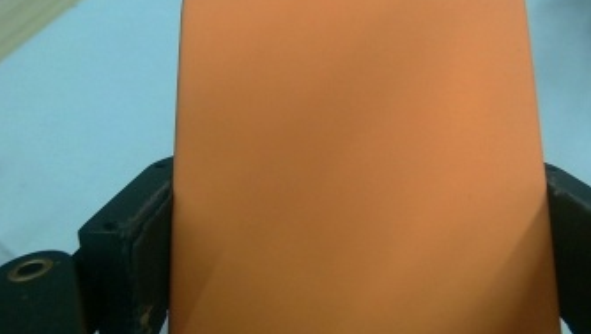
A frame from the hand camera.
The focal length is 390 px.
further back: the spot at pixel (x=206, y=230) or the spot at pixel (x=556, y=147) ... spot at pixel (x=556, y=147)
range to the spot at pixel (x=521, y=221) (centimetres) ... 7.4
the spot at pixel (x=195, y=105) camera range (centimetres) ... 7.8
